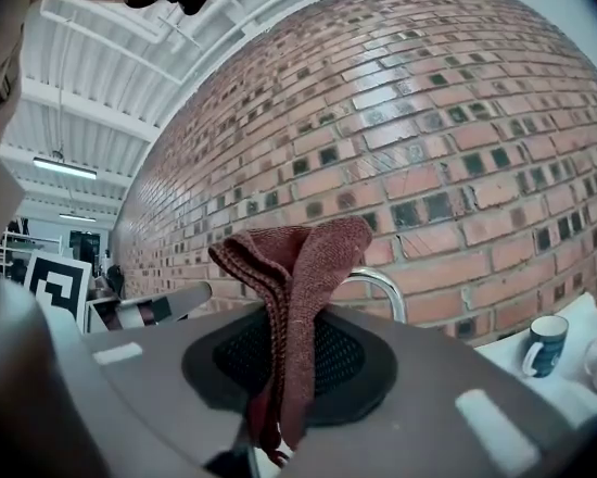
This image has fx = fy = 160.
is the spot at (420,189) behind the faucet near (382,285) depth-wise Yep.
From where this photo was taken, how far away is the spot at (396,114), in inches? 11.1 in.
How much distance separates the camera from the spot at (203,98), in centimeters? 75.3 cm.
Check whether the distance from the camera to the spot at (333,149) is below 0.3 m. Nope.
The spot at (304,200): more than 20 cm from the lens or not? Yep.
